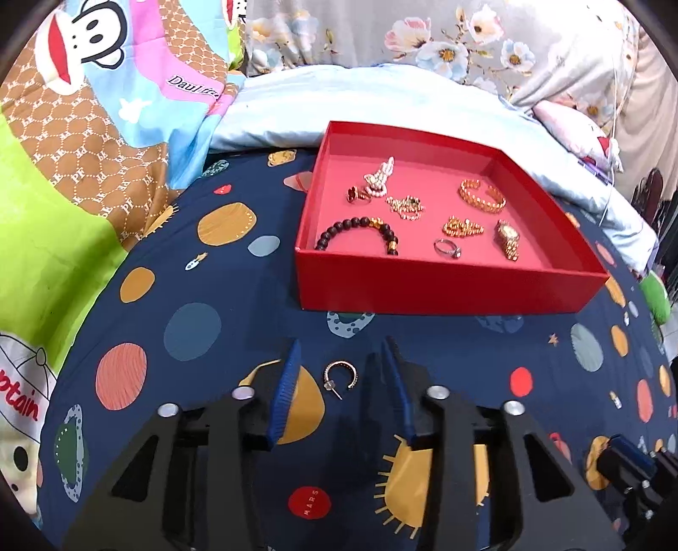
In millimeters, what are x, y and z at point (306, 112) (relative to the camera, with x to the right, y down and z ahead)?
(-49, -245, 335)

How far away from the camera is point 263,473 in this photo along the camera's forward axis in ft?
0.303

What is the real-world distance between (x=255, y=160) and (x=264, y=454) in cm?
31.4

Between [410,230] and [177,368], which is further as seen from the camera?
[410,230]

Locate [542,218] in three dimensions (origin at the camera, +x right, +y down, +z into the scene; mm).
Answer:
(218, -61, 212)

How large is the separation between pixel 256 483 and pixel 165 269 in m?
0.165

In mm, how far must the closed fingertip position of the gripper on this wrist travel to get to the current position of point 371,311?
33

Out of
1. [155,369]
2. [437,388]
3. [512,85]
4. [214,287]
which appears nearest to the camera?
[437,388]

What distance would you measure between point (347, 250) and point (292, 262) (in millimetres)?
42

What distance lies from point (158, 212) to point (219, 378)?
0.677 feet

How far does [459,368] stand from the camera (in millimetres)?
134

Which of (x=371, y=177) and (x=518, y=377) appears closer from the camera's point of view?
(x=518, y=377)

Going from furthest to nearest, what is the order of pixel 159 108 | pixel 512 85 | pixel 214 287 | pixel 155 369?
1. pixel 512 85
2. pixel 159 108
3. pixel 214 287
4. pixel 155 369

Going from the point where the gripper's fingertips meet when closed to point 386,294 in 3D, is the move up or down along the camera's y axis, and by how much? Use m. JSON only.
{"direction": "up", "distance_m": 0.024}

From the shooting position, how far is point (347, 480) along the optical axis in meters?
0.094

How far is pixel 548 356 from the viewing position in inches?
5.33

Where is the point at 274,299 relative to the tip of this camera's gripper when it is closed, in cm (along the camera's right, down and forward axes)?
(-4.0, -2.0, 3.0)

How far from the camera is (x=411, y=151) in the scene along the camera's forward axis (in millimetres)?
296

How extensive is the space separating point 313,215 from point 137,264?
158 millimetres

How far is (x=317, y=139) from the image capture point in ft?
0.980

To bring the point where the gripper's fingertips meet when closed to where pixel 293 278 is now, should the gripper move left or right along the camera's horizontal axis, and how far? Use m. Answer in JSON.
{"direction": "left", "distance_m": 0.031}

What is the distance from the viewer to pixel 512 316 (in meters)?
0.156

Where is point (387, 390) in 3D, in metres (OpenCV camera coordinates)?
(0.025, 0.060, 0.125)

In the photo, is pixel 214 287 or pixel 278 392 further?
pixel 214 287

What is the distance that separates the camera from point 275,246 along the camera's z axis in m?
0.192

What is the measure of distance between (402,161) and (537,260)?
202 mm

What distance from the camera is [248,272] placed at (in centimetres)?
17.5
